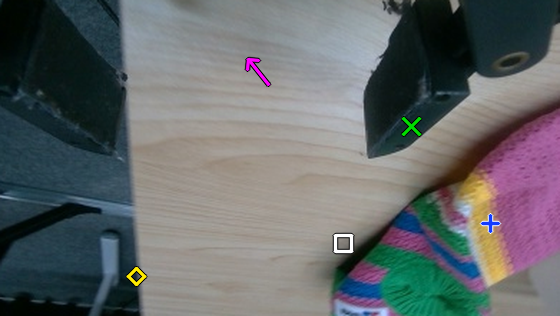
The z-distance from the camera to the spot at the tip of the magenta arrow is 13.6cm.
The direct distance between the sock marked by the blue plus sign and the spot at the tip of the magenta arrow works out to 17.2cm.
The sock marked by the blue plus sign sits 18.9cm from the camera.
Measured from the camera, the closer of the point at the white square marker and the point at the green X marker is the point at the green X marker.
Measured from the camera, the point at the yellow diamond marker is 166.7cm away.
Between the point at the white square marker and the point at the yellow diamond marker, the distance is 173.7cm.
